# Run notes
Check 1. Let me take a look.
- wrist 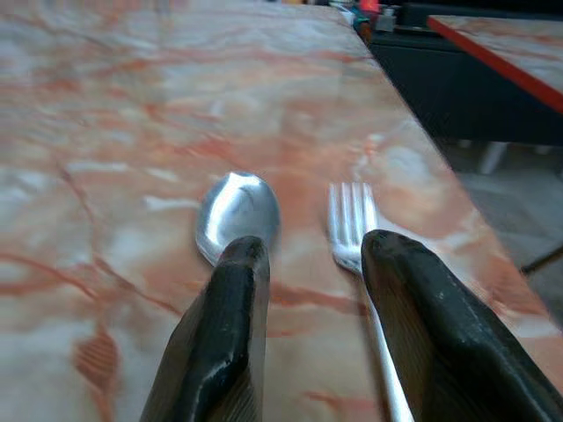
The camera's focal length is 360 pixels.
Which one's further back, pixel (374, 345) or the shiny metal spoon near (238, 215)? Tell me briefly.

The shiny metal spoon near (238, 215) is farther.

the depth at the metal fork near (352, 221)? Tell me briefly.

Roughly 19.1 centimeters from the viewpoint.

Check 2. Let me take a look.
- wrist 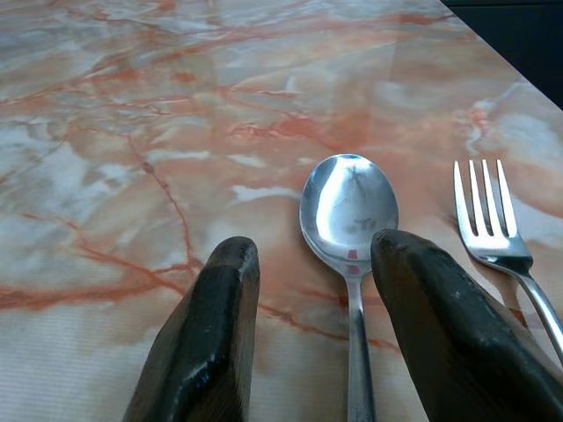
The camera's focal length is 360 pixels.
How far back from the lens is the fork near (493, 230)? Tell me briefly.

It's 14.4 centimeters away.

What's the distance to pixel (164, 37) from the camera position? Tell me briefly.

Depth: 38.9 centimeters.

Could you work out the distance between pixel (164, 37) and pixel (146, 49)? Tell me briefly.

Looks like 3.9 centimeters.

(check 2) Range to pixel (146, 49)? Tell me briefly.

Around 36.0 centimeters.

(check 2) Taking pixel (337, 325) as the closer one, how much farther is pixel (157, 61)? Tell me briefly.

Just about 21.4 centimeters.

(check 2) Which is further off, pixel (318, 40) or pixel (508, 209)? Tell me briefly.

That's pixel (318, 40).

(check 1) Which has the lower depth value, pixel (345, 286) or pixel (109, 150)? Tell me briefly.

The nearer one is pixel (345, 286).

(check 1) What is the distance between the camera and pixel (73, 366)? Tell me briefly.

It's 12.6 centimeters away.

